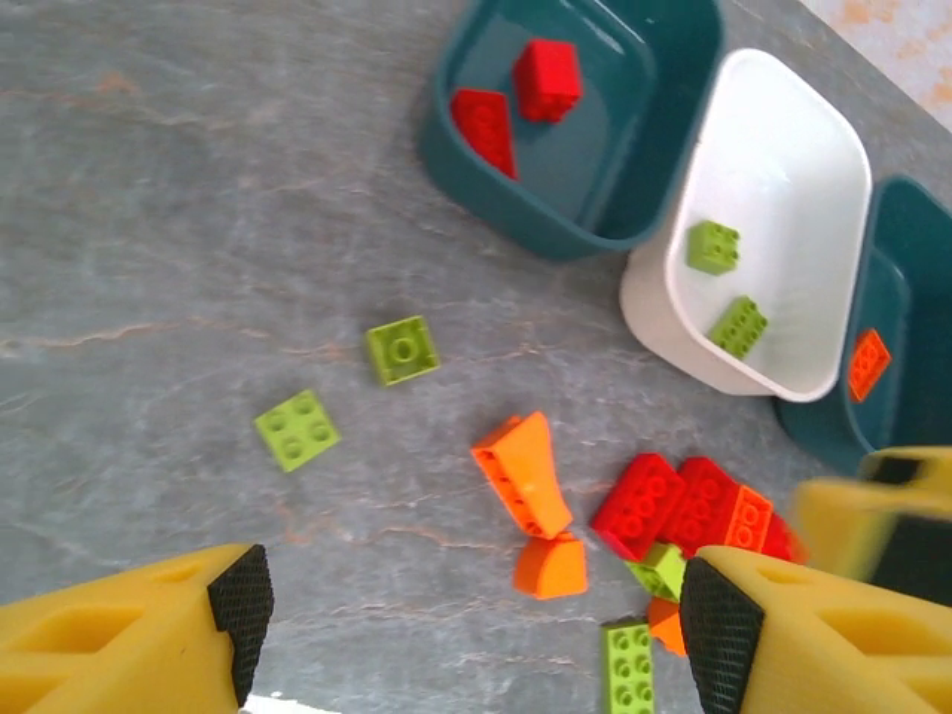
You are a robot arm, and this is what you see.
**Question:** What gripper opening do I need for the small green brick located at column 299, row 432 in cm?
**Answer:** Around 3.2 centimeters, I'd say.

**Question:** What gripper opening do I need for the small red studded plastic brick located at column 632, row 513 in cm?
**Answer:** Around 3.8 centimeters, I'd say.

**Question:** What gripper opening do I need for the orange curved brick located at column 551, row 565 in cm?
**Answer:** Around 3.0 centimeters, I'd say.

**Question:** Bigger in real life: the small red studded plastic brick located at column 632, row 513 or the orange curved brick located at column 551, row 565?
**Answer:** The small red studded plastic brick, at its longest.

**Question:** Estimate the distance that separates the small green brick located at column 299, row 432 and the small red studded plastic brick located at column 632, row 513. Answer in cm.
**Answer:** It's about 21.3 centimeters.

